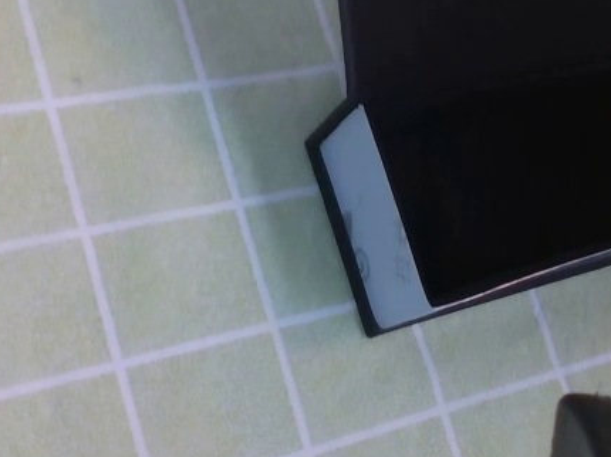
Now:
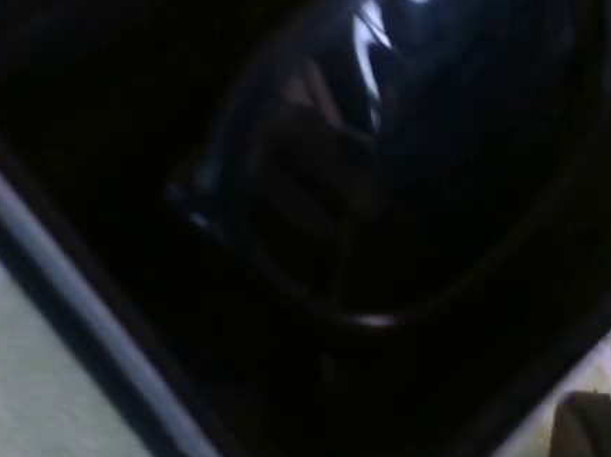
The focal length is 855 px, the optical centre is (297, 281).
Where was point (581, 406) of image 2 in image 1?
on the gripper
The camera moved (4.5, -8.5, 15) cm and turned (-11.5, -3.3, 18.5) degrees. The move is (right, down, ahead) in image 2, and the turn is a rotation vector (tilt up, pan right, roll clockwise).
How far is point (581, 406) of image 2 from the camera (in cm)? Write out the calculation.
Match in image 1: it moves with the camera, so can't triangulate
Estimated depth ≈ 10.7 cm
